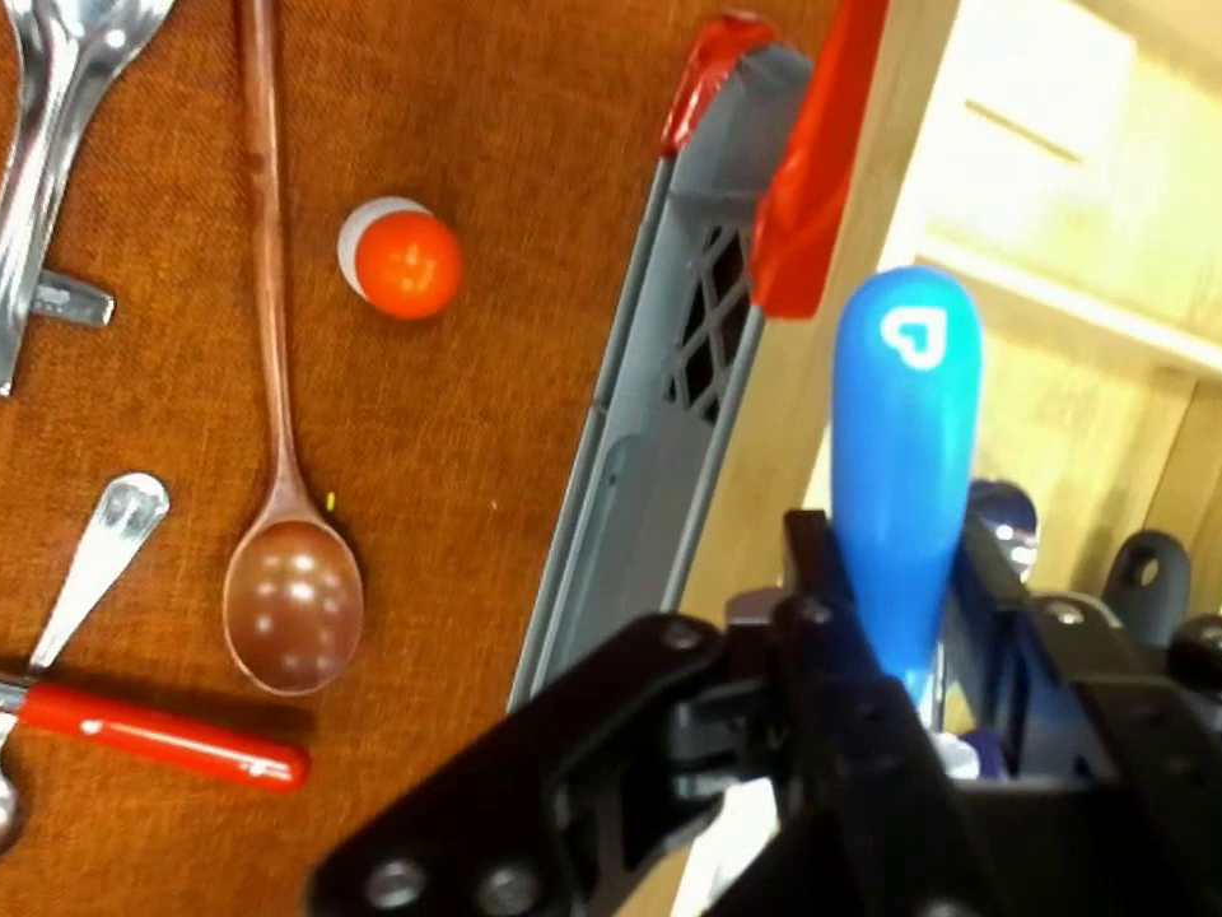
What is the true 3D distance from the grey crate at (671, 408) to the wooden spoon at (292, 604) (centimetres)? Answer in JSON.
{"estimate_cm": 14.4}
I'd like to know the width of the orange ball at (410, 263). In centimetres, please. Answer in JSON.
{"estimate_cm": 3.1}
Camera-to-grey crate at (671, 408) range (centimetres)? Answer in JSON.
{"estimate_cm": 31.3}
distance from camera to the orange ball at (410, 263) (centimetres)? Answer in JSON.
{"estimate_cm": 26.7}
